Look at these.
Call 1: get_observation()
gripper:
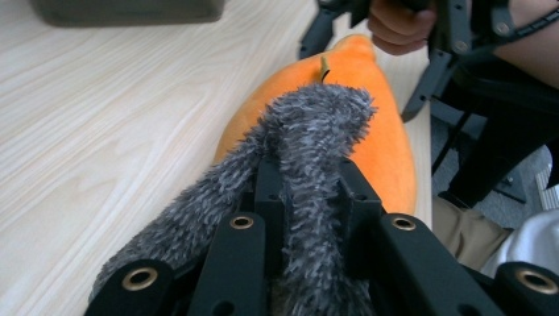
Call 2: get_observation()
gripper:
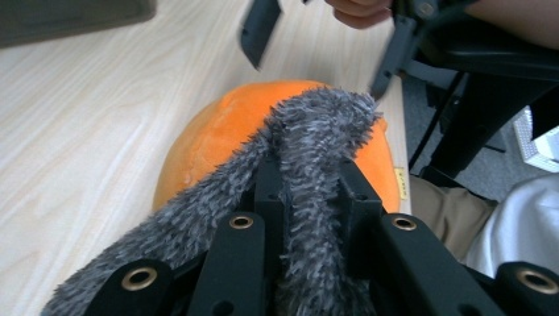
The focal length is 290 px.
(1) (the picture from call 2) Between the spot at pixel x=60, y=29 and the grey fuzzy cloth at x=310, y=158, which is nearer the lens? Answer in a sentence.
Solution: Between the grey fuzzy cloth at x=310, y=158 and the spot at pixel x=60, y=29, the one more in the foreground is the grey fuzzy cloth at x=310, y=158.
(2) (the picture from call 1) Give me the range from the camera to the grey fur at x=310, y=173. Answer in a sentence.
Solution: The picture puts the grey fur at x=310, y=173 at a depth of 83 millimetres.
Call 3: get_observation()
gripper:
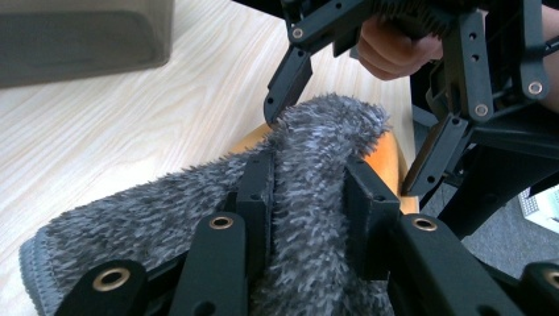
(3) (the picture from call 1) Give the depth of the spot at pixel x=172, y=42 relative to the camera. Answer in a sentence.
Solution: Looking through the camera, the spot at pixel x=172, y=42 is about 315 millimetres away.
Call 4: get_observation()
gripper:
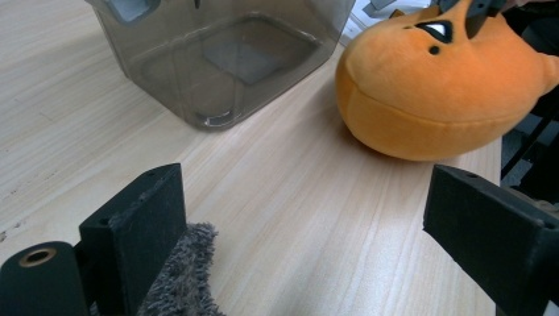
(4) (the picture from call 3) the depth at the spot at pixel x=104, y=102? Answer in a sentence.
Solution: The depth at the spot at pixel x=104, y=102 is 255 millimetres.
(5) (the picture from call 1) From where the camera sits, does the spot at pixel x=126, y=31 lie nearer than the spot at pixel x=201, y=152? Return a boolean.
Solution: false
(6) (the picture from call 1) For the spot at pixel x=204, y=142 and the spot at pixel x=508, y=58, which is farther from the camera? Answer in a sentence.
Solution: Of the spot at pixel x=204, y=142 and the spot at pixel x=508, y=58, the one farther from the camera is the spot at pixel x=508, y=58.
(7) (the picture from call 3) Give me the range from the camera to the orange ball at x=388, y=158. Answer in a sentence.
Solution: From where the picture was taken, the orange ball at x=388, y=158 is about 135 millimetres away.
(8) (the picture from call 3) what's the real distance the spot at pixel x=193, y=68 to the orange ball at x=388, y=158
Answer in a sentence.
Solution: Between the spot at pixel x=193, y=68 and the orange ball at x=388, y=158, the distance is 250 millimetres.
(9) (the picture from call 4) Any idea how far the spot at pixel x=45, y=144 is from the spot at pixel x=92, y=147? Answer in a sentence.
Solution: The Euclidean distance from the spot at pixel x=45, y=144 to the spot at pixel x=92, y=147 measures 32 millimetres.
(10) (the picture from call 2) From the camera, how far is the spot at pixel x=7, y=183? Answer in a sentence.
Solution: The z-distance from the camera to the spot at pixel x=7, y=183 is 186 millimetres.
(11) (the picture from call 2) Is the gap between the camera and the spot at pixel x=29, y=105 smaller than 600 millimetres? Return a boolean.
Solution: true
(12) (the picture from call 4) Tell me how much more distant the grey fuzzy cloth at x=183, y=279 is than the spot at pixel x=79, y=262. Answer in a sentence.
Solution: From the camera, the grey fuzzy cloth at x=183, y=279 is more distant than the spot at pixel x=79, y=262 by 84 millimetres.
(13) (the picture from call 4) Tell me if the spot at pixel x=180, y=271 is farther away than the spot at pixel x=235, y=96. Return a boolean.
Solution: false
